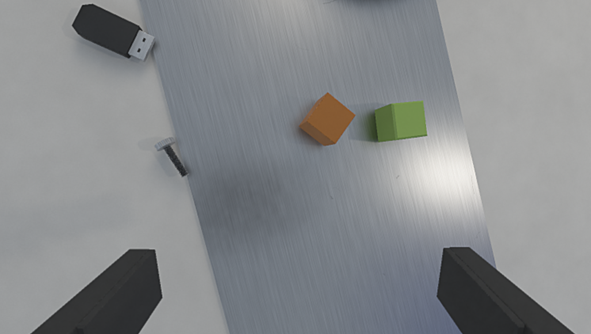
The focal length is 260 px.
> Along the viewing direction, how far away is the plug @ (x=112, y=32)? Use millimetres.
Approximately 190mm
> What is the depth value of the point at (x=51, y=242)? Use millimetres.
Approximately 195mm
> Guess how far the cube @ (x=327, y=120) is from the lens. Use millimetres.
Approximately 203mm
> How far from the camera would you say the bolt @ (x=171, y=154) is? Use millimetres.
Approximately 199mm
